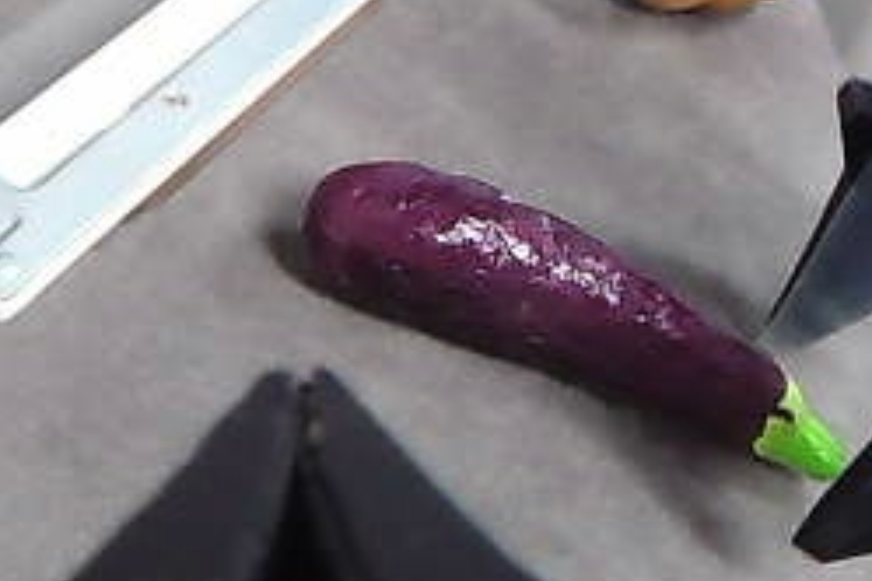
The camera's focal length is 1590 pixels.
1. Okay, and how long is the eggplant?
A: 6 inches B: 11 inches
A
2. distance camera the eggplant
A: 8 inches B: 4 inches C: 17 inches D: 2 inches
C
